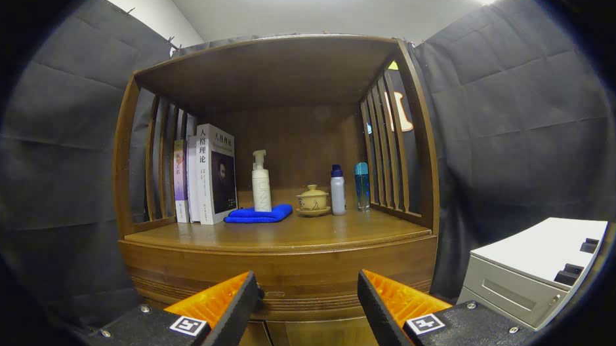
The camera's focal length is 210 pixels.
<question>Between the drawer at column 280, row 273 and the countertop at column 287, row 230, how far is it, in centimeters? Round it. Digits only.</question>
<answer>11</answer>
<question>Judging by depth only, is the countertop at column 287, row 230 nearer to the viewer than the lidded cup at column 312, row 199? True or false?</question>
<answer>True.</answer>
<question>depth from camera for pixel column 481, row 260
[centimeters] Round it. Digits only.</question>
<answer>34</answer>
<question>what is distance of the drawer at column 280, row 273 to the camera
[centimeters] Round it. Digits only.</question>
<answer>27</answer>
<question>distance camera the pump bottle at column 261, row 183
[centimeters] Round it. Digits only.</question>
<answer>53</answer>
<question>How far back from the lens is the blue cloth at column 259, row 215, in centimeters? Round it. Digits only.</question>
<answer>47</answer>
